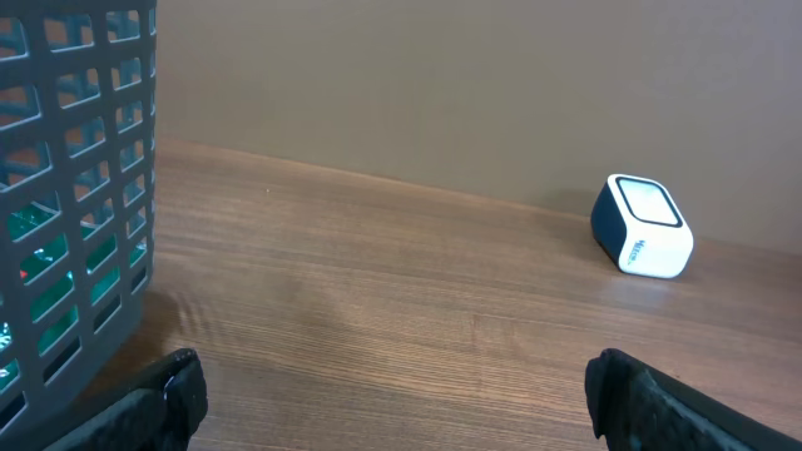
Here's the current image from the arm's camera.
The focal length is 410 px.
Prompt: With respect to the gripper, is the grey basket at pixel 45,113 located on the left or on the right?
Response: Left

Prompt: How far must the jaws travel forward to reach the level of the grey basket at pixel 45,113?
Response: 9.5 centimetres

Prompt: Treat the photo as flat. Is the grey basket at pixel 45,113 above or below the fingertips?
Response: Above

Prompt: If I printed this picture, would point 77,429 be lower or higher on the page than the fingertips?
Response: Lower

